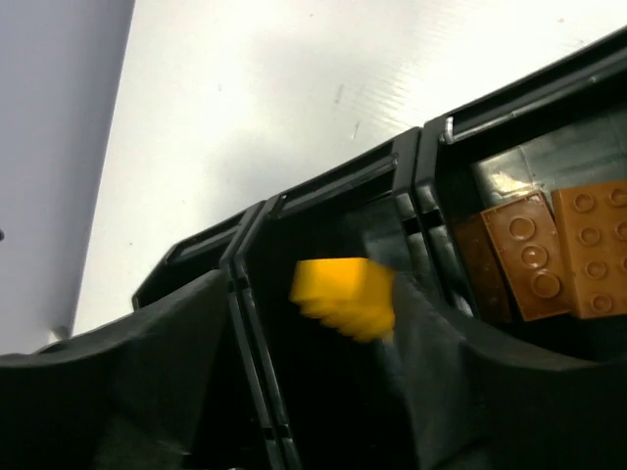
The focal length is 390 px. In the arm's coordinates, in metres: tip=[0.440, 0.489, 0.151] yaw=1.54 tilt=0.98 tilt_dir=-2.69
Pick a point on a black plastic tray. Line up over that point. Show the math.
Black plastic tray: pixel (333, 181)
Where the gripper would land: (418, 254)
Gap right in the image ≈ -0.042 m
Gap up in the image ≈ 0.046 m
Image right, in the arm's axes = (cos(yaw), sin(yaw)) = (cos(1.54), sin(1.54)) = (0.031, 1.000)
Image up, in the arm's axes = (-sin(yaw), cos(yaw)) = (-1.000, 0.031)
Move = gap right × image right + gap up × image up = -0.042 × (0.031, 1.000) + 0.046 × (-1.000, 0.031) = (-0.047, -0.041) m
Target = tip + move = (0.440, 0.489) + (-0.047, -0.041) = (0.393, 0.448) m
Distance to move = √((-0.047)² + (-0.041)²) = 0.062 m
Already lined up (within 0.02 m)? 0.062 ≥ 0.02, so no
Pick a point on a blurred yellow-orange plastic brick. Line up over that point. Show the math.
Blurred yellow-orange plastic brick: pixel (343, 294)
Where the gripper would land: (418, 254)
Gap right in the image ≈ -0.026 m
Gap up in the image ≈ -0.021 m
Image right, in the arm's axes = (cos(yaw), sin(yaw)) = (cos(1.54), sin(1.54)) = (0.031, 1.000)
Image up, in the arm's axes = (-sin(yaw), cos(yaw)) = (-1.000, 0.031)
Move = gap right × image right + gap up × image up = -0.026 × (0.031, 1.000) + (-0.021) × (-1.000, 0.031) = (0.020, -0.027) m
Target = tip + move = (0.440, 0.489) + (0.020, -0.027) = (0.460, 0.462) m
Distance to move = √(0.020² + (-0.027)²) = 0.034 m
Already lined up (within 0.02 m)? 0.034 ≥ 0.02, so no
